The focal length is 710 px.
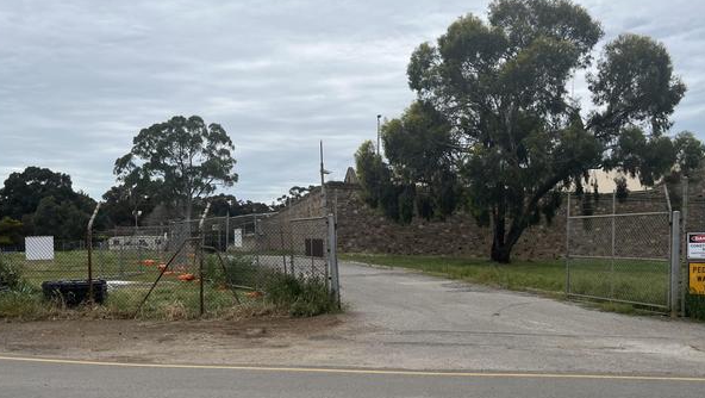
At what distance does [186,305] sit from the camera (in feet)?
47.7

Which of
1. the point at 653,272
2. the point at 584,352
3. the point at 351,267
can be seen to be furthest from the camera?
the point at 351,267

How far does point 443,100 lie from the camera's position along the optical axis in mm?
35856

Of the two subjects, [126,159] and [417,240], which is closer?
[417,240]

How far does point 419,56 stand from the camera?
121 ft

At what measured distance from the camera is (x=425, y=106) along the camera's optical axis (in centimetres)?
3610

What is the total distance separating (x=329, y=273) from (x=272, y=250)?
2319 millimetres

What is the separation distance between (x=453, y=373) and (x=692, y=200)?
43.0m

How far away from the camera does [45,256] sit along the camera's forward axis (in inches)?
1007

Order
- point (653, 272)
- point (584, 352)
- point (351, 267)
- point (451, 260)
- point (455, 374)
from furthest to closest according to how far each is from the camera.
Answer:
point (451, 260) → point (351, 267) → point (653, 272) → point (584, 352) → point (455, 374)

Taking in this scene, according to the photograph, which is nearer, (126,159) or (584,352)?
(584,352)

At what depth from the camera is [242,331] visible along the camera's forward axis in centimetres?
1226

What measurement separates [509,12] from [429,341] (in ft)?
90.7

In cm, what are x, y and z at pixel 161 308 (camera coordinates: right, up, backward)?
(-387, -221, -1430)

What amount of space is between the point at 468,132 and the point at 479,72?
316 centimetres

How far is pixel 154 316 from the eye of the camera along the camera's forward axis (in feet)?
45.5

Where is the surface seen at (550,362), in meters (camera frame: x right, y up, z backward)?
(2.63, -2.17, -9.34)

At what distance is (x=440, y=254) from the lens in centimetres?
4482

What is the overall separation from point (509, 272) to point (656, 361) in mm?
15846

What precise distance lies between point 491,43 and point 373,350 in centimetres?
2691

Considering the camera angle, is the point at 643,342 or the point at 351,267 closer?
the point at 643,342

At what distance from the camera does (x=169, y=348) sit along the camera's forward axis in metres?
10.7

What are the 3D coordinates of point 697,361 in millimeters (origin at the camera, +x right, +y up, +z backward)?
(4701, -2217, -9614)
